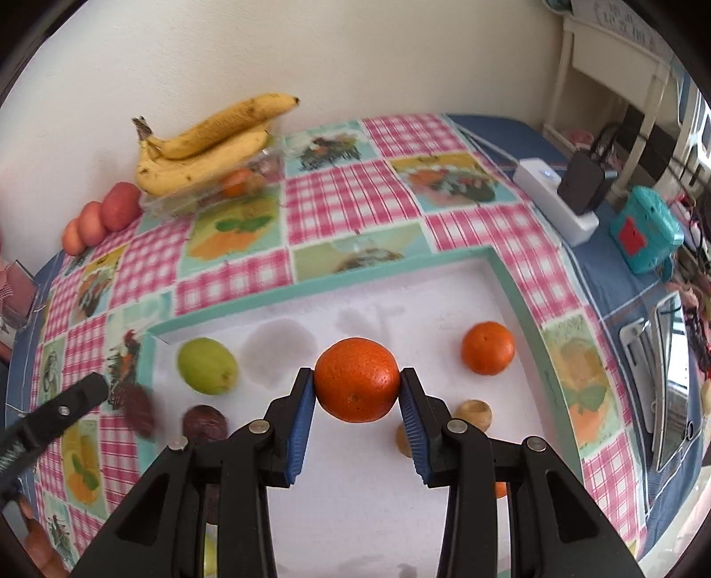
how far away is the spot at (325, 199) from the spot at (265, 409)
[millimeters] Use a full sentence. The spot at (265, 409) and the spot at (325, 199) are 202 millimeters apart.
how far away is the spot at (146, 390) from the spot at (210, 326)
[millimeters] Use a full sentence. The spot at (210, 326) and the spot at (146, 390) are 79 millimeters apart.
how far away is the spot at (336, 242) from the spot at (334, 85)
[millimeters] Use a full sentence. The spot at (334, 85) and the spot at (336, 242) are 282 millimeters apart.
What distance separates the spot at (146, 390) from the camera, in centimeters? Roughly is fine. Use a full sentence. The z-distance from the camera to the spot at (146, 390) is 16 centimeters.
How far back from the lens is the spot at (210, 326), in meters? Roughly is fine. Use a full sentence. The spot at (210, 326) appears at a camera distance of 0.20 meters.
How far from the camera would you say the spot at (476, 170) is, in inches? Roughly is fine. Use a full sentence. In this image, the depth of the spot at (476, 170) is roughly 11 inches.
